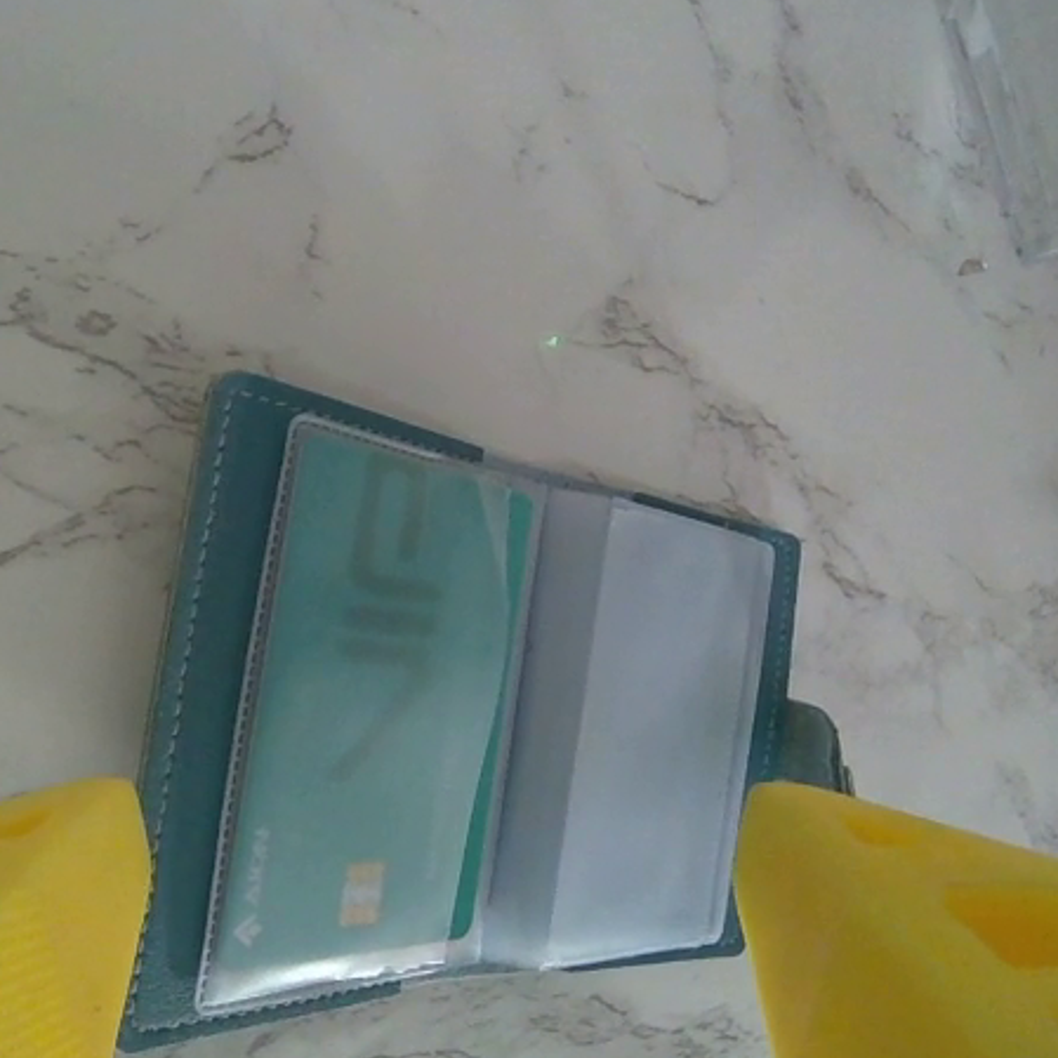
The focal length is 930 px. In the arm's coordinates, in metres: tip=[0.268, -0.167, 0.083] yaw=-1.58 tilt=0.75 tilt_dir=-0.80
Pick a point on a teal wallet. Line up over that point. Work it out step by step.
Teal wallet: pixel (189, 689)
Where the gripper would land: (244, 728)
Offset right in the picture ≈ -0.008 m
Offset up in the picture ≈ 0.007 m
Picture right, in the arm's axes = (cos(yaw), sin(yaw)) = (cos(-1.58), sin(-1.58)) = (-0.009, -1.000)
Picture up, in the arm's axes = (-sin(yaw), cos(yaw)) = (1.000, -0.009)
Move = offset right × picture right + offset up × picture up = -0.008 × (-0.009, -1.000) + 0.007 × (1.000, -0.009) = (0.007, 0.008) m
Target = tip + move = (0.268, -0.167) + (0.007, 0.008) = (0.275, -0.159) m
Distance to move = √(0.007² + 0.008²) = 0.011 m
Lined up to begin with (within 0.02 m)? 0.011 < 0.02, so yes
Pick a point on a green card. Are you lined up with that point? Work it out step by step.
Green card: pixel (389, 738)
Where the gripper would land: (244, 728)
Offset right in the picture ≈ 0.027 m
Offset up in the picture ≈ -0.005 m
Picture right, in the arm's axes = (cos(yaw), sin(yaw)) = (cos(-1.58), sin(-1.58)) = (-0.009, -1.000)
Picture up, in the arm's axes = (-sin(yaw), cos(yaw)) = (1.000, -0.009)
Move = offset right × picture right + offset up × picture up = 0.027 × (-0.009, -1.000) + (-0.005) × (1.000, -0.009) = (-0.005, -0.027) m
Target = tip + move = (0.268, -0.167) + (-0.005, -0.027) = (0.263, -0.194) m
Distance to move = √((-0.005)² + (-0.027)²) = 0.027 m
Lined up (within 0.02 m)? 0.027 ≥ 0.02, so no
